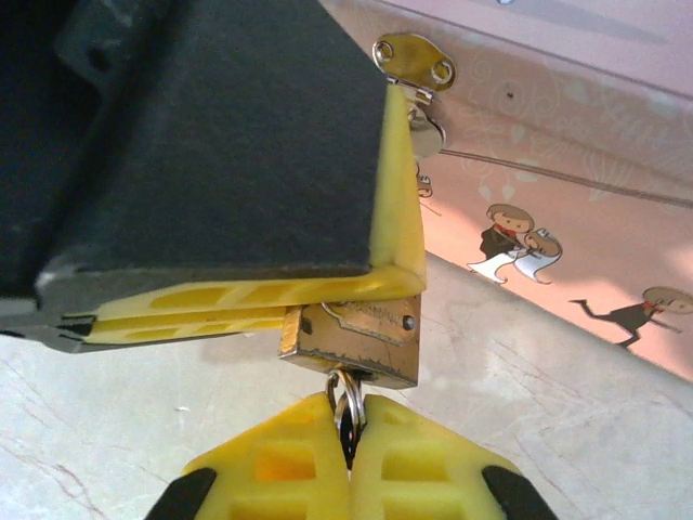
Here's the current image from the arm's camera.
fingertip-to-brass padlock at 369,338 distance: 0.9 inches.
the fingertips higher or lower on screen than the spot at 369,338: Lower.
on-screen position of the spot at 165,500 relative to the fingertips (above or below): Below.
